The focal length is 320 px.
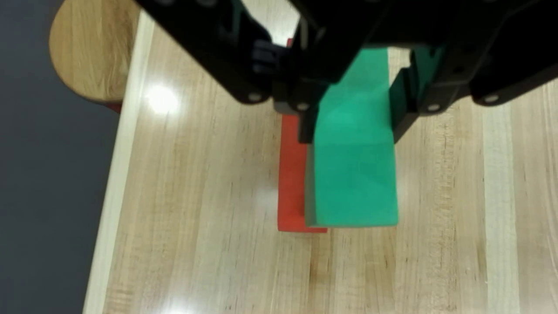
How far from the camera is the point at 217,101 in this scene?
29.4 cm

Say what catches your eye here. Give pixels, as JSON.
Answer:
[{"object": "round wooden stool seat", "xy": [87, 47]}, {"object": "pale wooden tabletop", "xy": [209, 209]}, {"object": "green arch-shaped block", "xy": [355, 188]}, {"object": "red arch-shaped block", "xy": [291, 175]}]
